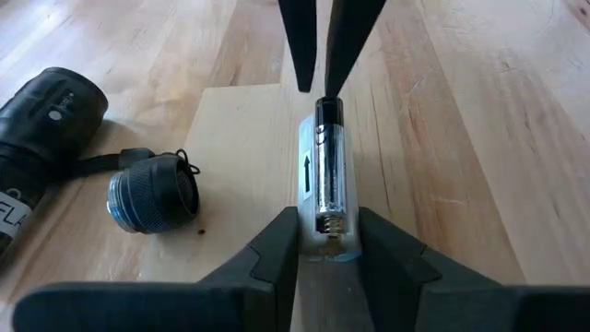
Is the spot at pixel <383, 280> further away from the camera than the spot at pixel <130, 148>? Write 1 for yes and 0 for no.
0

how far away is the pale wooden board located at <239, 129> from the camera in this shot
approx. 14.3 cm

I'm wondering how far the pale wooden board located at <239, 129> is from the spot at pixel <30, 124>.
approx. 8.3 cm

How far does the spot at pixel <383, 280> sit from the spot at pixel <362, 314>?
approx. 2.2 cm

